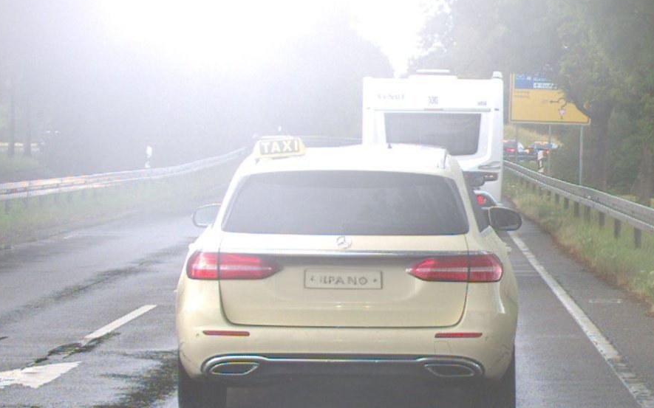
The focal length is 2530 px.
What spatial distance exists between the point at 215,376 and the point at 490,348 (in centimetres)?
141

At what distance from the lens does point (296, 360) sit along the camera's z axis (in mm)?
12730

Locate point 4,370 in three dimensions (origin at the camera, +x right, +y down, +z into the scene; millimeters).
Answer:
(-2093, 1078, 16620)

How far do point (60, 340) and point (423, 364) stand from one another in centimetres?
707

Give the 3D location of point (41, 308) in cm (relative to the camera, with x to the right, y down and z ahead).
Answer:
(-255, 93, 2284)

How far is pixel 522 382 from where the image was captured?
43.3ft

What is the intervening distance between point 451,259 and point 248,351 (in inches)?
44.1

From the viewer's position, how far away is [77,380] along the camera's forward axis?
16017mm

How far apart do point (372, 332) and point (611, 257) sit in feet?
62.9

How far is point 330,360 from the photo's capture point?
12.7 metres

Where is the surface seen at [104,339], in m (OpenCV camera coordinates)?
(-1.69, 1.02, 19.36)

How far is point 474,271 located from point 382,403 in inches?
32.0

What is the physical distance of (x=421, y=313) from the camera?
1285 cm

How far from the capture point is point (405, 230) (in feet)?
42.3

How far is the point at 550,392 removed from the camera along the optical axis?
15.4 meters

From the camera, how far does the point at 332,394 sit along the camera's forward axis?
1297 centimetres

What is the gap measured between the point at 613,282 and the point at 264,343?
48.2 ft

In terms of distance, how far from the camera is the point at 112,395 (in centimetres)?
1497
